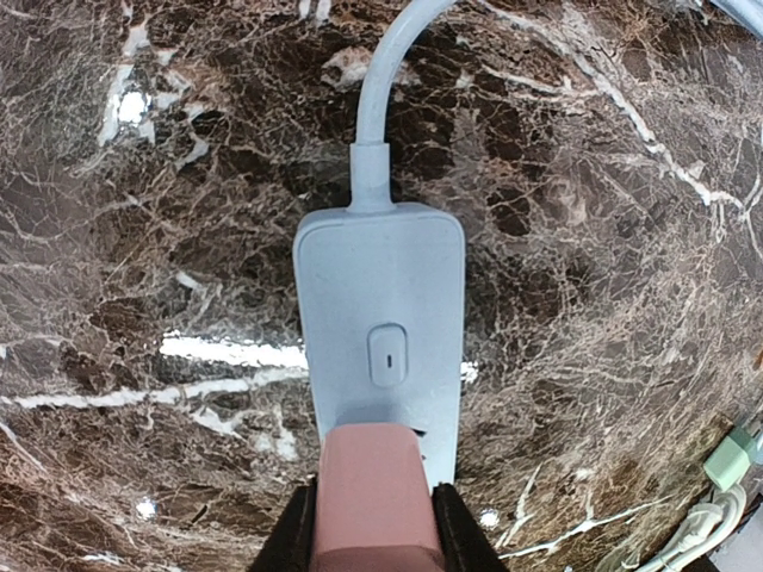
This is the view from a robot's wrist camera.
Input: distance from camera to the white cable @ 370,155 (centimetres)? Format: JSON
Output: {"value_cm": 10.0}
